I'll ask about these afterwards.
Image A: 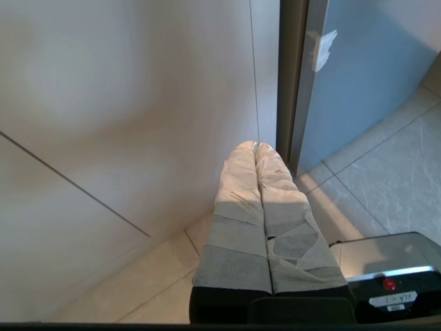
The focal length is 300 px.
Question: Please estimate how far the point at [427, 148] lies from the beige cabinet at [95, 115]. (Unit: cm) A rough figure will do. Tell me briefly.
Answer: Approximately 124 cm.

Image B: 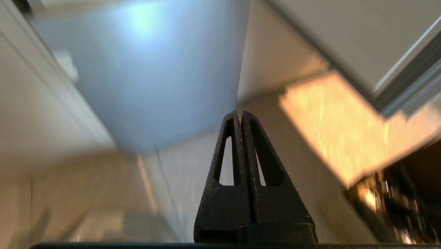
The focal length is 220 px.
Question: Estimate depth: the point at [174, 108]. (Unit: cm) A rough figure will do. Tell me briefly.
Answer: Somewhere near 101 cm.

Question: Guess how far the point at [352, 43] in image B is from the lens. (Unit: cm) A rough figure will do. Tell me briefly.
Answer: Roughly 40 cm from the viewpoint.

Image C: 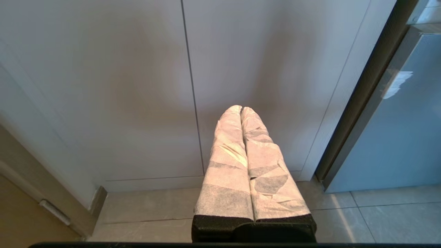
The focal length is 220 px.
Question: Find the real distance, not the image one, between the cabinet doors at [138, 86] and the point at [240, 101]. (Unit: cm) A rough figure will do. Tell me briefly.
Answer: The distance is about 33 cm.

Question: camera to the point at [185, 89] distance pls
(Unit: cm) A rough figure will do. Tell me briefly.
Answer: I'd say 72 cm.

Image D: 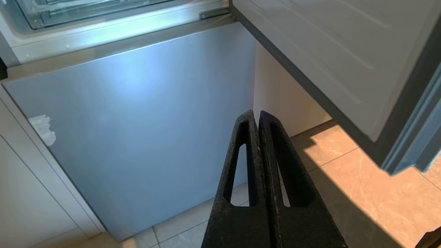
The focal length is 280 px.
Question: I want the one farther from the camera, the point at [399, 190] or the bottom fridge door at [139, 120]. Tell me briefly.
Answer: I'd go with the point at [399, 190].

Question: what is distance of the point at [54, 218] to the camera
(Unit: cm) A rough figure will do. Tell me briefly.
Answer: 105 cm or so.

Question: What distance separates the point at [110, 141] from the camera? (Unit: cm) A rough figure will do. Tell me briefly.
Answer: The point at [110, 141] sits about 84 cm away.

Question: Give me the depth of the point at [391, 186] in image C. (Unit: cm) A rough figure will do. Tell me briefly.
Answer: Roughly 108 cm.

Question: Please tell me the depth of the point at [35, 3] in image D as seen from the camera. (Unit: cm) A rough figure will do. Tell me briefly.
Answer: Estimated at 65 cm.

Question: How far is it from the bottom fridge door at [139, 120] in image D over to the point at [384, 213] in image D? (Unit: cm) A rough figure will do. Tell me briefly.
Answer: Close to 107 cm.

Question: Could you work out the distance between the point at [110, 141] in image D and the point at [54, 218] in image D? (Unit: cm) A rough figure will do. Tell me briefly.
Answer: It's about 45 cm.

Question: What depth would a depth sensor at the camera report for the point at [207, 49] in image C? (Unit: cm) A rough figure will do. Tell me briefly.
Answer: Depth: 63 cm.

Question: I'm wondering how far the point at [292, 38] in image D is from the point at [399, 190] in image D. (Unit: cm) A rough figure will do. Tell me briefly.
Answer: ~109 cm

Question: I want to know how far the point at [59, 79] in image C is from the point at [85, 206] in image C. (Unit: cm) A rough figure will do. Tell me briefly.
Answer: Looks like 57 cm.

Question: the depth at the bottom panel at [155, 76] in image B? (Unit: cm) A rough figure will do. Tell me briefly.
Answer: It's about 83 cm away.

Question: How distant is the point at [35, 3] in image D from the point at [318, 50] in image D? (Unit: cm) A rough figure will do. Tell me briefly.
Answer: Somewhere around 61 cm.

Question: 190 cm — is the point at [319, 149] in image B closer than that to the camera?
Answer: Yes.

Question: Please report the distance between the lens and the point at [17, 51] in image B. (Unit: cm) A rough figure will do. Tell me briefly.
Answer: Its depth is about 66 cm.

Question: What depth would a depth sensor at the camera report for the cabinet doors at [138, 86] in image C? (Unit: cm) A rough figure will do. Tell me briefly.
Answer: I'd estimate 70 cm.

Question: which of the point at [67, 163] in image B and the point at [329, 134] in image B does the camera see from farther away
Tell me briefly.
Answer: The point at [329, 134] in image B sits farther back.

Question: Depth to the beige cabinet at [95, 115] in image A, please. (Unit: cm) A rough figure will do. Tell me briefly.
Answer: I'd say 54 cm.

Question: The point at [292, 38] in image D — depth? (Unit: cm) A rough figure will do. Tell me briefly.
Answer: Depth: 54 cm.

